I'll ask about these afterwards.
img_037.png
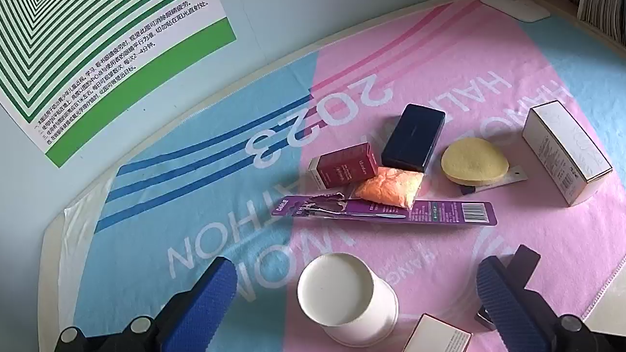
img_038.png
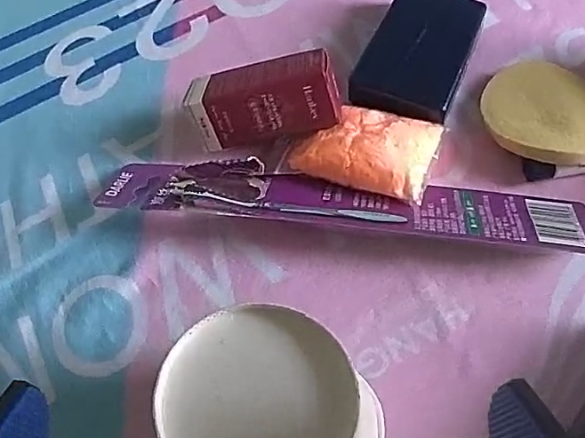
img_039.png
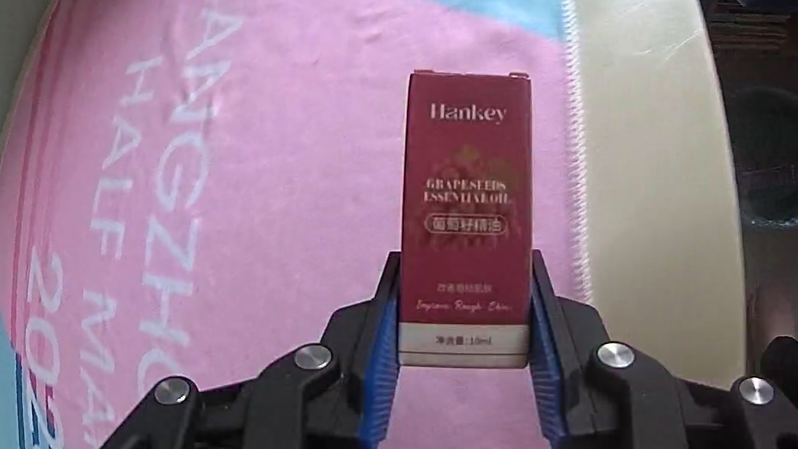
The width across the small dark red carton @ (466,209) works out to 28 millimetres.
